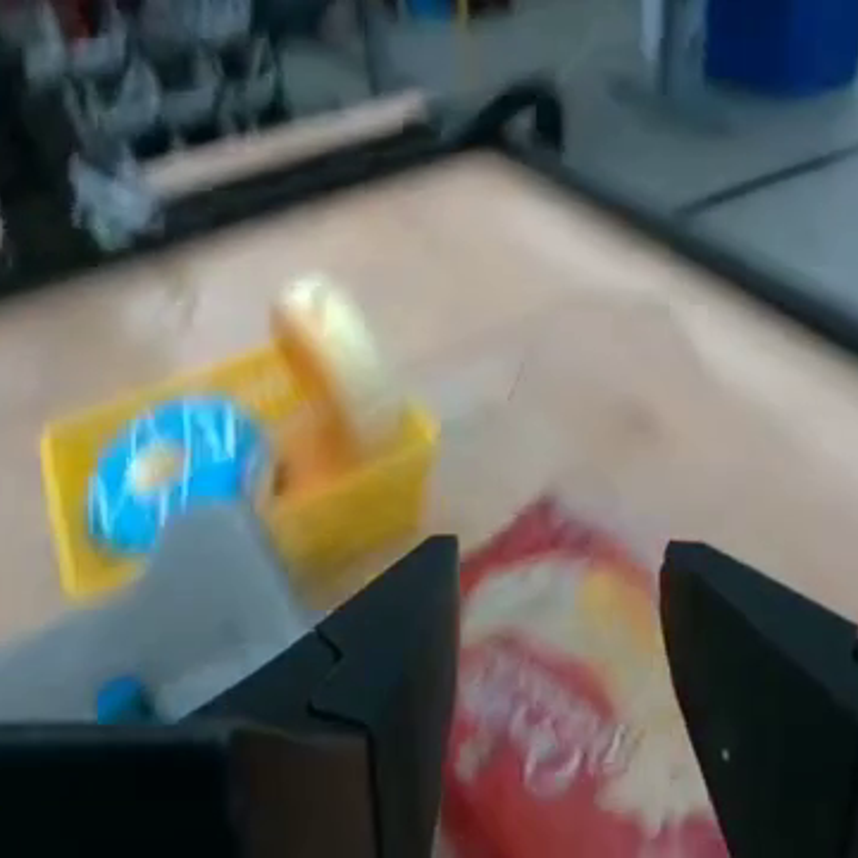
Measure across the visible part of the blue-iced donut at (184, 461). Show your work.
Physical size ≈ 7.5 cm
Edge pixels: (89, 514), (253, 421)
Size in the image = √((253 - 89)² + (514 - 421)²) = 189 px
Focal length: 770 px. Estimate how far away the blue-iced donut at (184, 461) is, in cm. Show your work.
Distance = focal length · physical size / size in the image = 770 · 7.5 / 189 = 30.6 cm
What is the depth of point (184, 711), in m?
0.29
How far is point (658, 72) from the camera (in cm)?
302.1
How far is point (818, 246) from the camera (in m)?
2.15
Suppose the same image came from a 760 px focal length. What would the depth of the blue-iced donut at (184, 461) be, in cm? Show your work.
Distance = focal length · physical size / size in the image = 760 · 7.5 / 189 = 30.2 cm
